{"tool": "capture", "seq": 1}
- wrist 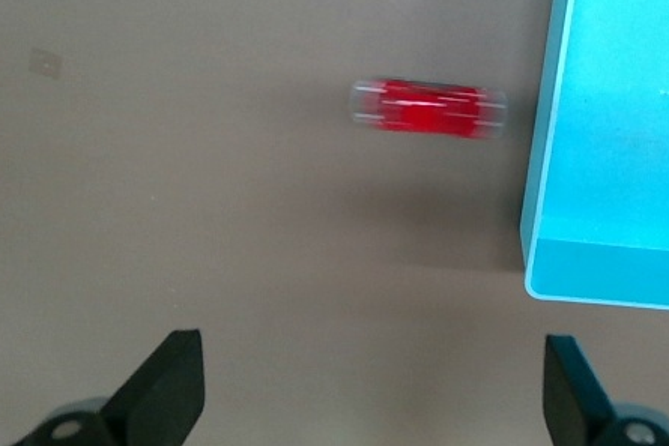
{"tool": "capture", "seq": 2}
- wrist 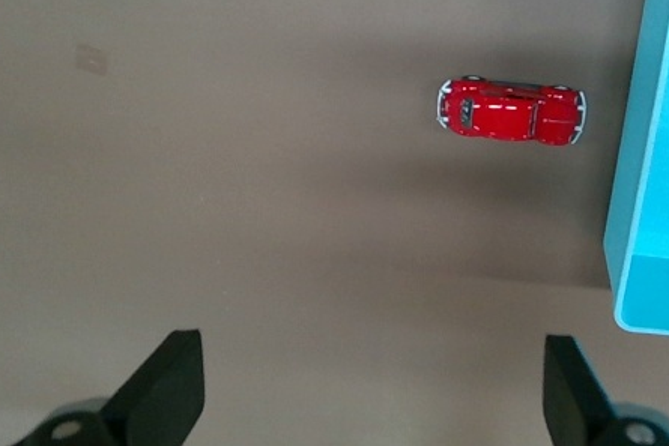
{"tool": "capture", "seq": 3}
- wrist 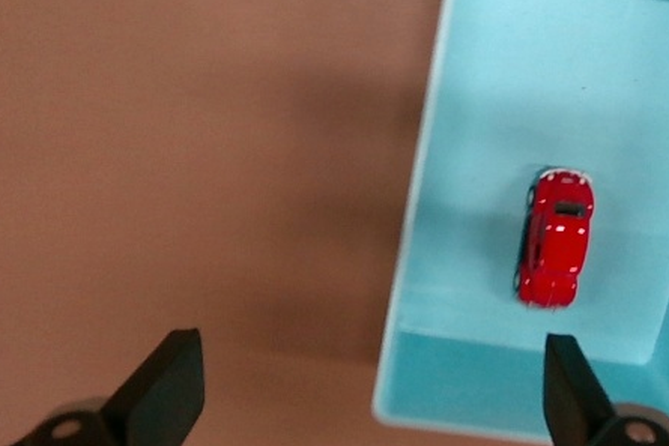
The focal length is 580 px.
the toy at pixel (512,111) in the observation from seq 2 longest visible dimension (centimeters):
11.0
